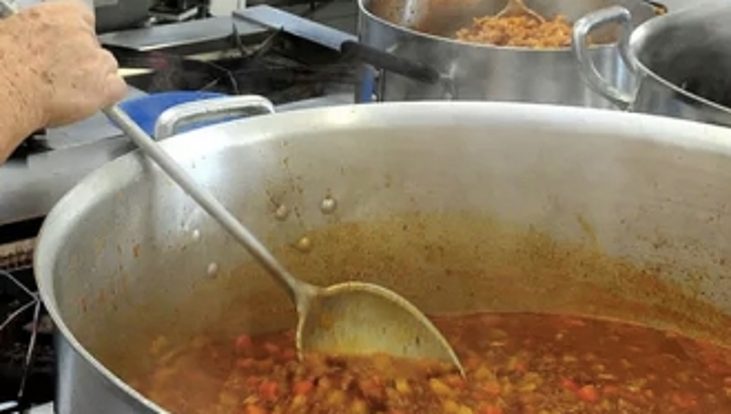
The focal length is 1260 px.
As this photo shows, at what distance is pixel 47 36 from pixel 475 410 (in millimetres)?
559

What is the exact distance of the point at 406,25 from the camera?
2.28 m

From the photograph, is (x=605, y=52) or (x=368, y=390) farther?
(x=605, y=52)

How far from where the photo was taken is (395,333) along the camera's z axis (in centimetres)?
135

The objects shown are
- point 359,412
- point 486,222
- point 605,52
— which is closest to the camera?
point 359,412

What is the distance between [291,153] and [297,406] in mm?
259

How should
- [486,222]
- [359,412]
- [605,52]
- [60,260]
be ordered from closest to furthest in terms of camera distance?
[60,260] → [359,412] → [486,222] → [605,52]

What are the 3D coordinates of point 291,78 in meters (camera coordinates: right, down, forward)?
(-0.14, -0.25, 2.40)

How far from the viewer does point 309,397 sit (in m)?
1.26

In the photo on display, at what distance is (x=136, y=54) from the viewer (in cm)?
239

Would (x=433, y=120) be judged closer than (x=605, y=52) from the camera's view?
Yes

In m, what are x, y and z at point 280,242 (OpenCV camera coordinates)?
(-0.09, 0.04, 1.39)

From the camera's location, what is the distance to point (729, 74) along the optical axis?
1774 millimetres

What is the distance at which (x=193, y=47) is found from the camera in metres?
2.60

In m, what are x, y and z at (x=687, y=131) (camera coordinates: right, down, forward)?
(0.34, -0.08, 1.32)

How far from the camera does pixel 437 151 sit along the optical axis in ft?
4.50

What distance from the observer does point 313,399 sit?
1.26 m

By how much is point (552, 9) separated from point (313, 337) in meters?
1.10

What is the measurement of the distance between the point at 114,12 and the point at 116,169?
311 cm

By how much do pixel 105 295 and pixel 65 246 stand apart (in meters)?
0.17

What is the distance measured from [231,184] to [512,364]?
39 centimetres

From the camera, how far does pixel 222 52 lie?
261cm

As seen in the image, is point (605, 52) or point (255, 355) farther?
point (605, 52)
